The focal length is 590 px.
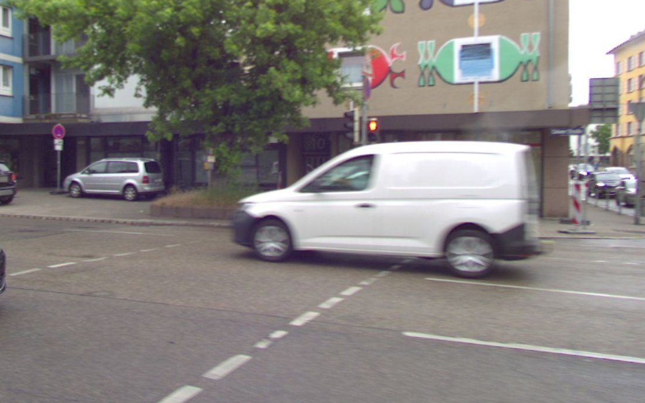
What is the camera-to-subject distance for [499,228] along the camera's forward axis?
7.83 m

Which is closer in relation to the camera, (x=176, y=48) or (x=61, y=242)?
(x=61, y=242)

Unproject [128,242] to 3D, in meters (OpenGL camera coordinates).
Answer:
(-3.71, -0.77, -10.91)

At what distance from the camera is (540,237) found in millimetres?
7724

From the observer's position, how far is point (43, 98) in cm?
2843

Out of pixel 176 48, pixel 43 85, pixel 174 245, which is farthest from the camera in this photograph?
pixel 43 85

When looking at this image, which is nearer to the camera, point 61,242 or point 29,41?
point 61,242

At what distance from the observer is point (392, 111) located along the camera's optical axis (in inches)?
912

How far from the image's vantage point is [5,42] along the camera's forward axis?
2556 cm

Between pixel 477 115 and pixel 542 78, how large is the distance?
10.2 ft

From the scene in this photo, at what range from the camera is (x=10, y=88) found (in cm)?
2612

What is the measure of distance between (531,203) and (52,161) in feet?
92.2

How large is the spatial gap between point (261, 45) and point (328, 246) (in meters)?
8.99

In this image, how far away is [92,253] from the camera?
929cm

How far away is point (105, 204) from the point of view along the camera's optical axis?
21.7 metres

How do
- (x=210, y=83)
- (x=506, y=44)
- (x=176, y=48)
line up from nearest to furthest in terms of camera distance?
(x=176, y=48)
(x=210, y=83)
(x=506, y=44)

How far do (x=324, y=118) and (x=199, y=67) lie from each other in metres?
8.41

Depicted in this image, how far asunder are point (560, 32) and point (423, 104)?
16.7ft

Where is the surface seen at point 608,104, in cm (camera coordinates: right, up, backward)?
(2341, 792, -5254)

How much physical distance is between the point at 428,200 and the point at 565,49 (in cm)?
1597

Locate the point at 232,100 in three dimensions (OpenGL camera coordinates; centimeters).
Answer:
(-245, 267, -1577)

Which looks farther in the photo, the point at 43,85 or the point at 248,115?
the point at 43,85

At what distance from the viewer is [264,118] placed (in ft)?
55.4
